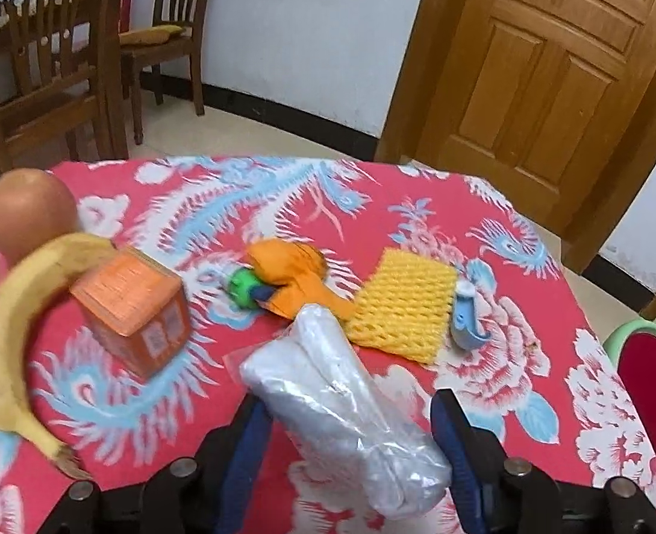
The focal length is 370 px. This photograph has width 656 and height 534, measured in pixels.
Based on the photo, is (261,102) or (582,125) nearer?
(582,125)

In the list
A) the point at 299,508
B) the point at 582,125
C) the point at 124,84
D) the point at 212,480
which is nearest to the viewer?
the point at 212,480

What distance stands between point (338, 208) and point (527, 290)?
17.7cm

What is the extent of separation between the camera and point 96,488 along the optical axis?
0.06 metres

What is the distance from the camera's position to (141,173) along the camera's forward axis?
31.3cm

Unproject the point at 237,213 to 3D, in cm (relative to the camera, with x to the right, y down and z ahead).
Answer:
(-7.2, -4.3, 28.9)

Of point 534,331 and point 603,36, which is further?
point 603,36

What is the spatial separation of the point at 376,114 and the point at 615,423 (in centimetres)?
141.2

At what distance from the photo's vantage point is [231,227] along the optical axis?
0.28 m

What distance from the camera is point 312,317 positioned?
0.12 meters

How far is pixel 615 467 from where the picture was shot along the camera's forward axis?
0.17 metres

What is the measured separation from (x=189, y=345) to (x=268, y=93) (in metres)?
1.63

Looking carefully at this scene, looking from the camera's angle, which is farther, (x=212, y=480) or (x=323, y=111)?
(x=323, y=111)

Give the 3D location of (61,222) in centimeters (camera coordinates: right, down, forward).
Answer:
(-18.6, -3.6, 20.9)

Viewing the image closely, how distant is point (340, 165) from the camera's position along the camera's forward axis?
371mm

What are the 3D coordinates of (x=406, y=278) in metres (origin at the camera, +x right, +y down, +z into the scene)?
(0.051, 0.007, 0.239)

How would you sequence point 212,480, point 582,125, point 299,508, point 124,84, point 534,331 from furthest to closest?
point 124,84 → point 582,125 → point 534,331 → point 299,508 → point 212,480

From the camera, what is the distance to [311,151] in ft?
5.05

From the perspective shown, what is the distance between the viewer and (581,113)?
1.11 metres

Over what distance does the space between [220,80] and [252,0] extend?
45.6 cm

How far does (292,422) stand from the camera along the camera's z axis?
0.10 metres

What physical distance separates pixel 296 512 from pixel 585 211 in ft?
5.17

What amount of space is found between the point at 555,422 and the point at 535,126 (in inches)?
56.21
